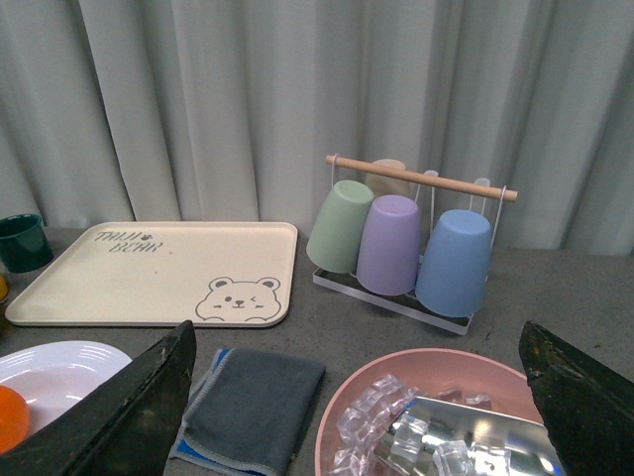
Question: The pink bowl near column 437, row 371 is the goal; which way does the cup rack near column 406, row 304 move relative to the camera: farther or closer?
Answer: closer

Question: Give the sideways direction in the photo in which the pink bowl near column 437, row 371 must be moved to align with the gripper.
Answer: left

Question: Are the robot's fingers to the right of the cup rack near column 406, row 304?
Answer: no

